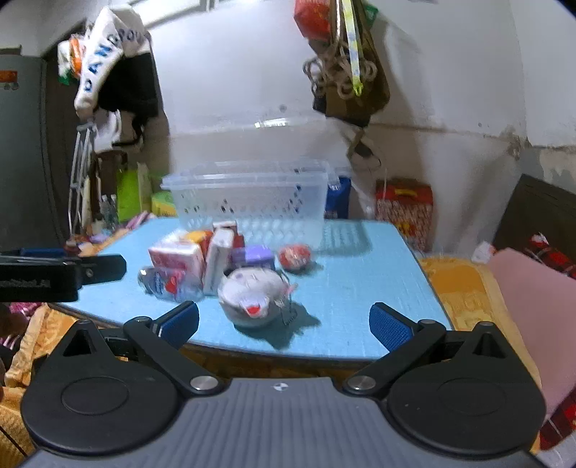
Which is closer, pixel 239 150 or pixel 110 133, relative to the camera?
pixel 239 150

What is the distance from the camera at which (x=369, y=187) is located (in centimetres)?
112.1

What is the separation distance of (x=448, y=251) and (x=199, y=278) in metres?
1.204

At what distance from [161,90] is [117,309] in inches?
51.69

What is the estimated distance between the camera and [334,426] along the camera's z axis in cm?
4.2

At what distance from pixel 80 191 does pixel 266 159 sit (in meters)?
1.239

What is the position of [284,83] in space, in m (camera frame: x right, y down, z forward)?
(-0.004, -0.689, 1.034)

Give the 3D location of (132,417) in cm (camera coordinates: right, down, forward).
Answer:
(-3.0, 3.5, 3.8)

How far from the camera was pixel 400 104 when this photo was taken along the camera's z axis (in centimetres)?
95.4

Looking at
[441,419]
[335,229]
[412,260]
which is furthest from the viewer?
[335,229]

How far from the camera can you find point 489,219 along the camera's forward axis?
1012mm

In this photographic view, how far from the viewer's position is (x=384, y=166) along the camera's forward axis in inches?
42.12

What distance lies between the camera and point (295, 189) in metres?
0.369

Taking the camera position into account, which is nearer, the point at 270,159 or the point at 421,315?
the point at 421,315

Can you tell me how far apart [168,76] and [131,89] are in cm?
23.5

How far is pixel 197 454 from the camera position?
3.3cm

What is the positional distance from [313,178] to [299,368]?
9.43 inches

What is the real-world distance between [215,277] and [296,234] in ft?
0.496

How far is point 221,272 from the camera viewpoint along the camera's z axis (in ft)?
0.986

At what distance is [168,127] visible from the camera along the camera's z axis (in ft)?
4.004

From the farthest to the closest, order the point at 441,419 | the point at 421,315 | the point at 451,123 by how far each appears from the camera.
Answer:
the point at 451,123 > the point at 421,315 > the point at 441,419

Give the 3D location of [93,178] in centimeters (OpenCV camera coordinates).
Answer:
(-122.9, -40.1, 136.9)

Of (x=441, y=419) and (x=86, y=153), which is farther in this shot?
(x=86, y=153)
